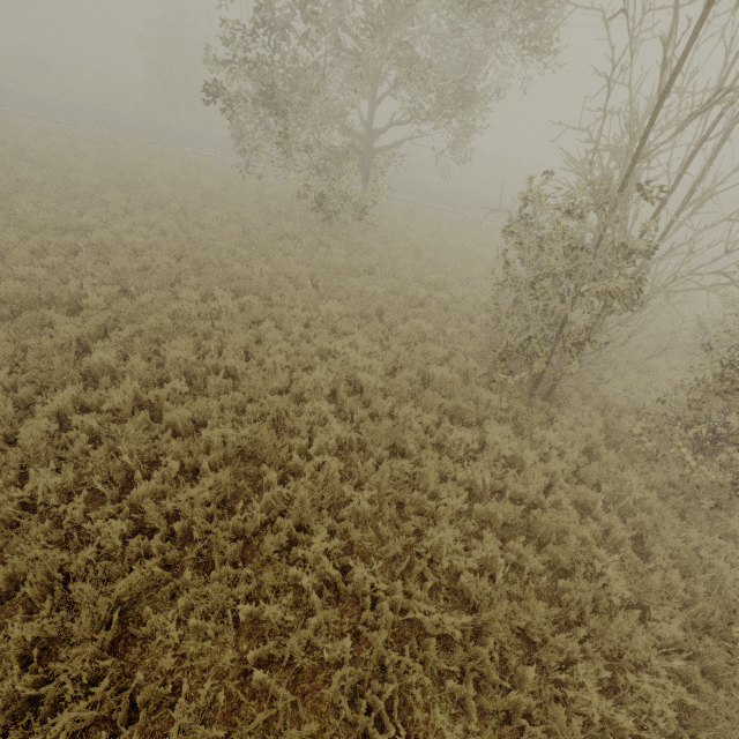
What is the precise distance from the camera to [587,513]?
614 cm

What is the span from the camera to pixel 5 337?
6520 mm

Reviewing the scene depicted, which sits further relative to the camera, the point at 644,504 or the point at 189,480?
the point at 644,504

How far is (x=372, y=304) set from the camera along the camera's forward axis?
10.2 m

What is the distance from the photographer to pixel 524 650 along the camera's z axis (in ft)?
14.5

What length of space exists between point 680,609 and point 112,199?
17347 mm

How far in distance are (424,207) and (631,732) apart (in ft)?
63.9

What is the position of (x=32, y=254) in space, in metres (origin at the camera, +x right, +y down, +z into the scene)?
(-7.95, -2.71, 8.73)

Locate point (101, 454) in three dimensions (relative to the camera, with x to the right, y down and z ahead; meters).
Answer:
(-3.47, 1.10, 4.77)

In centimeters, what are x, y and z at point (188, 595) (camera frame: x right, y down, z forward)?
(-197, 247, 404)

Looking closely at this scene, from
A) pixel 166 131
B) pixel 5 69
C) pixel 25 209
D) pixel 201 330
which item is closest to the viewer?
pixel 201 330

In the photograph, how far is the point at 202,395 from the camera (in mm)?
6797

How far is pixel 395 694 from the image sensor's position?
12.4 feet

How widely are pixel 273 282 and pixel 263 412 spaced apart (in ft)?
15.2

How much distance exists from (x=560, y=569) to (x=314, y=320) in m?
6.99

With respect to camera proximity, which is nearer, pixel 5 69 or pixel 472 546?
pixel 472 546

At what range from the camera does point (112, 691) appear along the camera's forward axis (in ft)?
11.0

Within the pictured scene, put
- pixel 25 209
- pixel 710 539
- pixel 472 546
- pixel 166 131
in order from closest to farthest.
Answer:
pixel 472 546 < pixel 710 539 < pixel 25 209 < pixel 166 131

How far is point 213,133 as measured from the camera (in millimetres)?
26656

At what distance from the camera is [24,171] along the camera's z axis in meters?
13.6

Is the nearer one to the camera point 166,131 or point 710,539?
point 710,539

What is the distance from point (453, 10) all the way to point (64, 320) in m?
11.9
